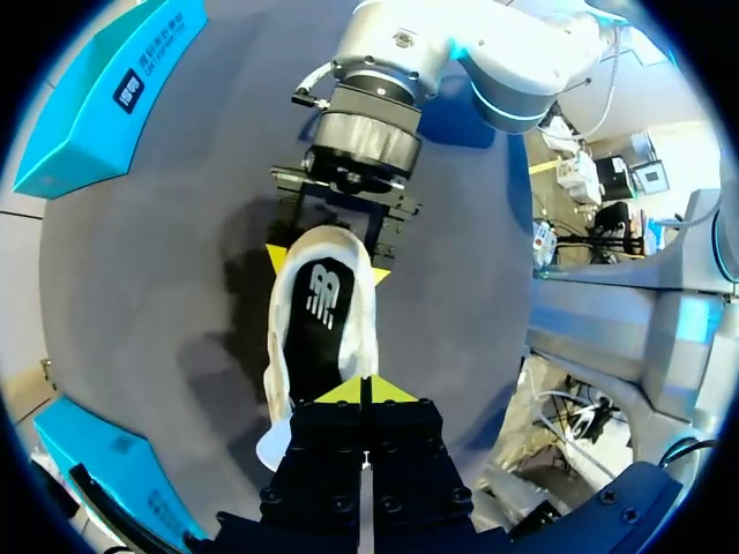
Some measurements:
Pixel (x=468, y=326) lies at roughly 12.6 in from the camera.
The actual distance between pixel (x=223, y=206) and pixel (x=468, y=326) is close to 13.8 in.
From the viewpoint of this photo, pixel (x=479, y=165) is 12.3 in away.
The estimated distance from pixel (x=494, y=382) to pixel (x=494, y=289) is 6.3 in.
